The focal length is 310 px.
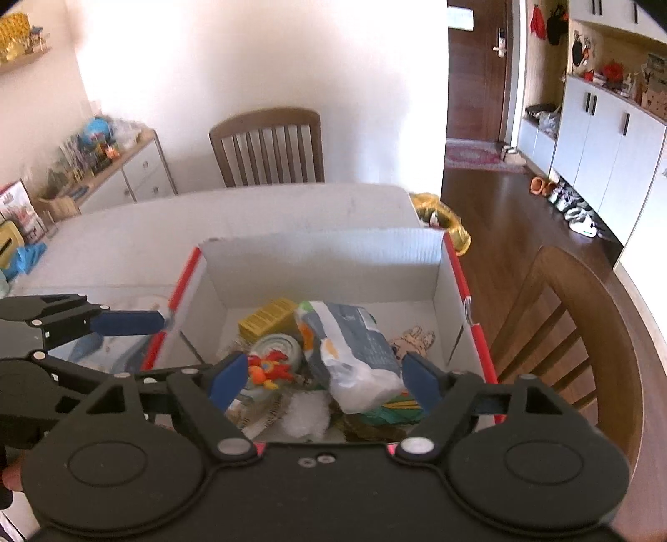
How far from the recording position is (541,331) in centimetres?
45.5

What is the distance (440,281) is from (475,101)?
9.377 feet

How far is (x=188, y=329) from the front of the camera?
0.296 m

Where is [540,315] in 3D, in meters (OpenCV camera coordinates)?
(0.975, 0.140, 1.165)

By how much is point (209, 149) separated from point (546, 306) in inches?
67.87

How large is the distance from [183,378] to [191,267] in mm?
260

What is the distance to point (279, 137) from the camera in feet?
3.792

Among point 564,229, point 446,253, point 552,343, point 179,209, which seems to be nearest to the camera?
point 446,253

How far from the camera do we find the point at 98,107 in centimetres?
101.6

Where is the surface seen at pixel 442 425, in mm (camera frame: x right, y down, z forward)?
(27, 33, 64)

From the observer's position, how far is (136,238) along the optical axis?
0.575 meters

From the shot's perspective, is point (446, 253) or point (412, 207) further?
point (412, 207)

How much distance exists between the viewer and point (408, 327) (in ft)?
1.162

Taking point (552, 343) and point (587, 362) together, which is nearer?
point (587, 362)

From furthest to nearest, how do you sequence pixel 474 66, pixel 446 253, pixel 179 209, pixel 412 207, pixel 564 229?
pixel 474 66
pixel 564 229
pixel 179 209
pixel 412 207
pixel 446 253

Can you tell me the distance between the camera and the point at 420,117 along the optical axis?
1.103 metres

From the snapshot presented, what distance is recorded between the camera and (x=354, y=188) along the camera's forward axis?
0.596 m

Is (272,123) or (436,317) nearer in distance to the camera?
(436,317)

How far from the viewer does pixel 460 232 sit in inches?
47.06

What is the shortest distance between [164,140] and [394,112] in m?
1.040

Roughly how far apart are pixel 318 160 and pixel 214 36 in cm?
70.1

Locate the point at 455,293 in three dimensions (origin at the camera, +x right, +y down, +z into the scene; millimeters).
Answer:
(120, 8, 273)

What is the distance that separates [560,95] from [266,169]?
2.668 meters
